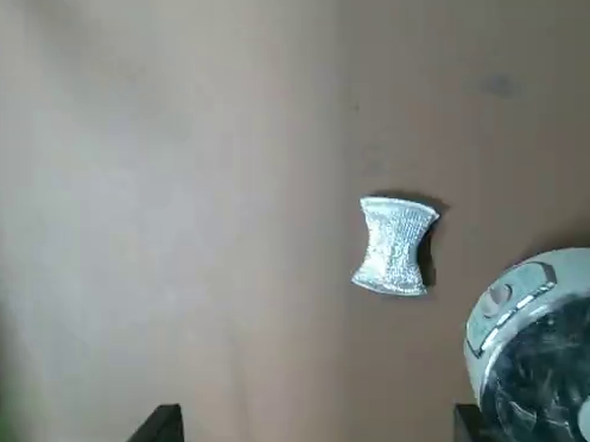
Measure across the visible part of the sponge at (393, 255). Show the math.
Real size ≈ 11.7 cm
Opposite edges: (389, 293), (401, 200)
Size in pixels = √((401 - 389)² + (293 - 200)²) = 94 px
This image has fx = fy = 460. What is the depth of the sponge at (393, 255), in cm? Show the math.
Distance from the camera = focal length × real size / size in pixels = 460 × 11.7 / 94 = 57.3 cm
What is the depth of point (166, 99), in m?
0.55
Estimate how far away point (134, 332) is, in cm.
65.8
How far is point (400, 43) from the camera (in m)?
0.50
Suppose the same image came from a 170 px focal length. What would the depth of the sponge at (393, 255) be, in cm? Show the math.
Distance from the camera = focal length × real size / size in pixels = 170 × 11.7 / 94 = 21.2 cm
